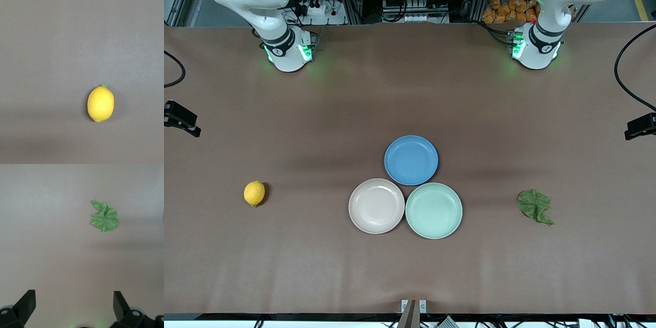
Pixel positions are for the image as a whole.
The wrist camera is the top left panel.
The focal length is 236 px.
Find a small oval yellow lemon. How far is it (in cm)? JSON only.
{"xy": [101, 103], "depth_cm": 55.1}
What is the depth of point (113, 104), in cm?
56.4
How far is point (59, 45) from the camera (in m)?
0.603
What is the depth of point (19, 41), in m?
0.605
